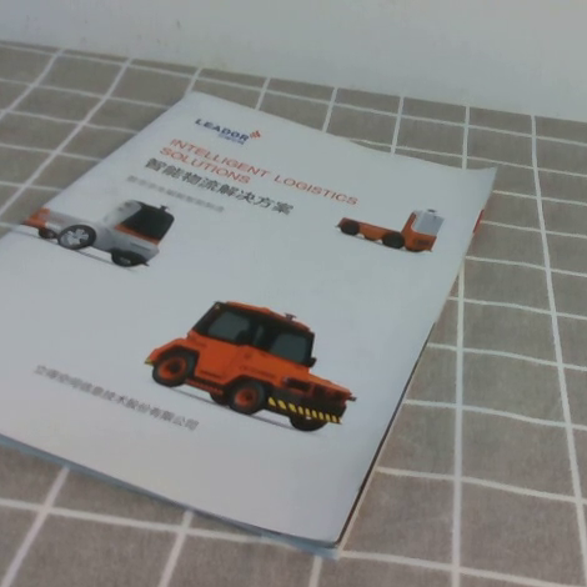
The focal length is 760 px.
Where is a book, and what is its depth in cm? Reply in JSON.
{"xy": [229, 294], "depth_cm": 36.9}
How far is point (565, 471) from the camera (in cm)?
31.7
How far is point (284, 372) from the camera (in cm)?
33.3
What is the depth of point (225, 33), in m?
0.547
